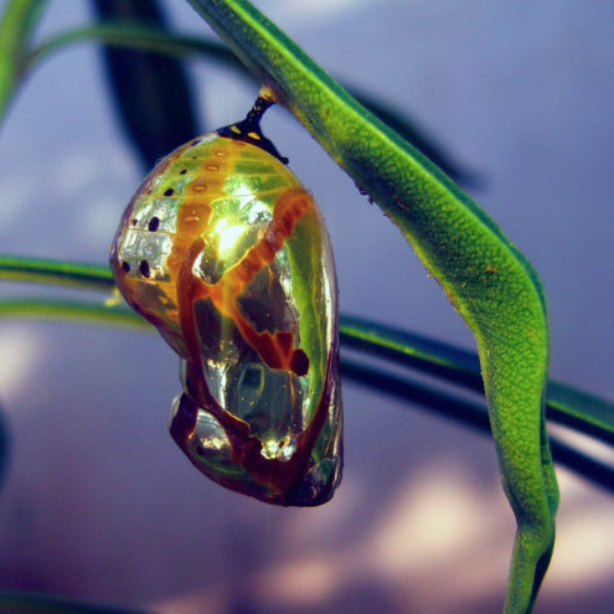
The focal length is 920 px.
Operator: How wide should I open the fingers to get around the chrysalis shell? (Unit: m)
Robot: 0.01
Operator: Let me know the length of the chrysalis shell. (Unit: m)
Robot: 0.02
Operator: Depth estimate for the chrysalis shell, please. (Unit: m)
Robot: 0.05
